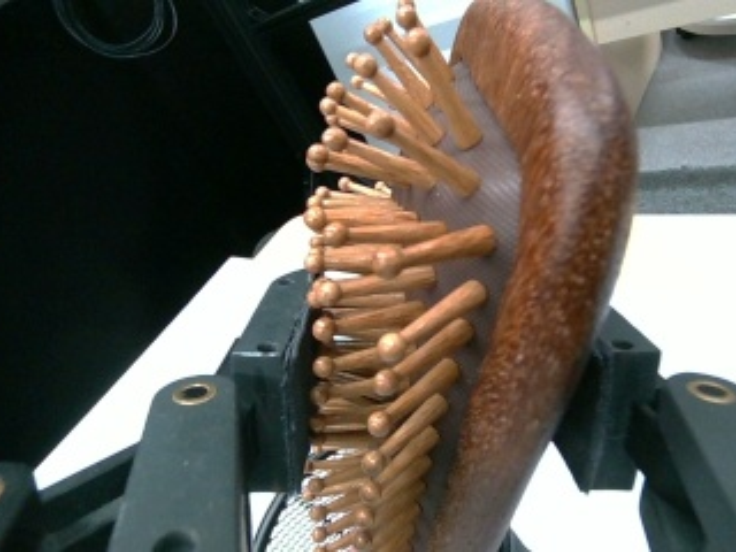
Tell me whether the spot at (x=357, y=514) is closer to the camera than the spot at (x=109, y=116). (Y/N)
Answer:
Y.
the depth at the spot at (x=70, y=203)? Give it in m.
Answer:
1.167
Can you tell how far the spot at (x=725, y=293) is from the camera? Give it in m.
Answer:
0.265
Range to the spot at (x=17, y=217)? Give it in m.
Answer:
1.088
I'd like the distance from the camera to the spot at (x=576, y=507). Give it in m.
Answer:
0.222
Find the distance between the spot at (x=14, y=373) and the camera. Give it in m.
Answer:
1.108
